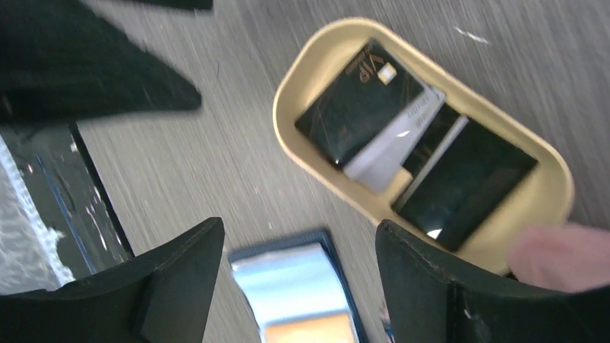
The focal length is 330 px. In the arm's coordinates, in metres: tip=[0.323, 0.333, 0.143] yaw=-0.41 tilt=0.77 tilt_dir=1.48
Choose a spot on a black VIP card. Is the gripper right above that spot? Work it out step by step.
Black VIP card: at (373, 89)
Where the gripper would land: (333, 195)
Offset right in the picture: about 0.022 m
Offset up in the picture: about 0.074 m
Picture right, in the arm's axes = (cos(yaw), sin(yaw)) = (cos(-0.41), sin(-0.41)) = (0.917, -0.399)
Picture up, in the arm's axes = (-sin(yaw), cos(yaw)) = (0.399, 0.917)
Move = offset right * picture right + offset up * picture up = 0.022 * (0.917, -0.399) + 0.074 * (0.399, 0.917) = (0.050, 0.059) m
Goal = tip + move = (0.323, 0.333) + (0.050, 0.059) = (0.373, 0.392) m
Distance to move = sqrt(0.050^2 + 0.059^2) = 0.077 m
Lined up (within 0.02 m)? 0.077 >= 0.02, so no
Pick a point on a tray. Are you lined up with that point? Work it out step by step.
Tray: at (538, 202)
Where the gripper would land: (333, 195)
Offset right in the picture: about 0.132 m
Offset up in the picture: about -0.002 m
Picture right, in the arm's axes = (cos(yaw), sin(yaw)) = (cos(-0.41), sin(-0.41)) = (0.917, -0.399)
Picture up, in the arm's axes = (-sin(yaw), cos(yaw)) = (0.399, 0.917)
Move = offset right * picture right + offset up * picture up = 0.132 * (0.917, -0.399) + (-0.002) * (0.399, 0.917) = (0.120, -0.055) m
Goal = tip + move = (0.323, 0.333) + (0.120, -0.055) = (0.443, 0.278) m
Distance to move = sqrt(0.120^2 + (-0.055)^2) = 0.132 m
Lined up (within 0.02 m)? 0.132 >= 0.02, so no
